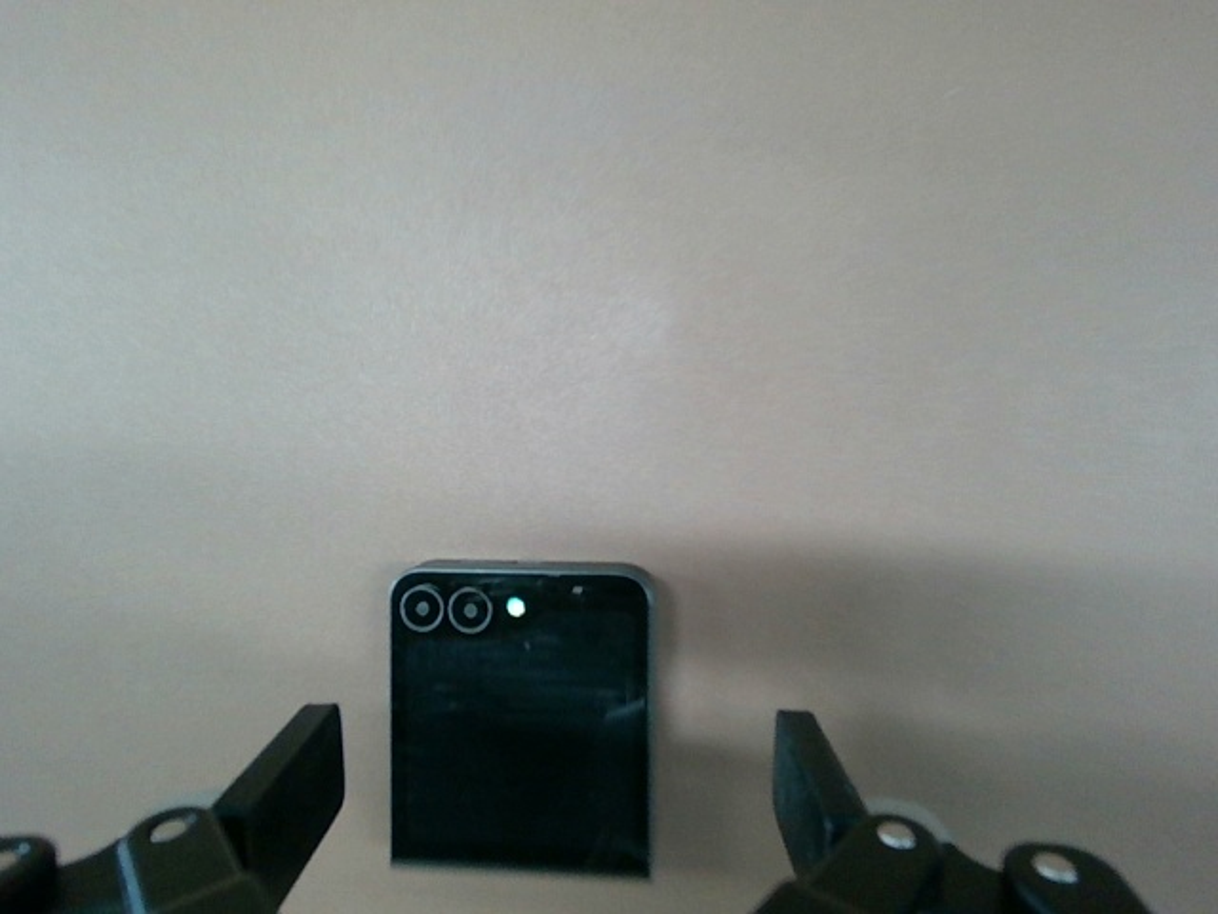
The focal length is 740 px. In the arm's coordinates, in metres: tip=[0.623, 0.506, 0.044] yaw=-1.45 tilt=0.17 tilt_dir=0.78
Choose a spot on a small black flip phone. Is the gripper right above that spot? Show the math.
Small black flip phone: pixel (518, 724)
Going straight down, the gripper lands at: (583, 689)
Gap right in the image ≈ -0.017 m
Gap up in the image ≈ -0.010 m
Image right, in the arm's axes = (cos(yaw), sin(yaw)) = (cos(-1.45), sin(-1.45)) = (0.121, -0.993)
Image up, in the arm's axes = (-sin(yaw), cos(yaw)) = (0.993, 0.121)
Move = gap right × image right + gap up × image up = -0.017 × (0.121, -0.993) + (-0.010) × (0.993, 0.121) = (-0.012, 0.016) m
New position = tip + move = (0.623, 0.506) + (-0.012, 0.016) = (0.611, 0.522) m
Length of the move = √((-0.012)² + 0.016²) = 0.02000 m
Lined up (within 0.02 m)? 0.02000 ≥ 0.02, so no
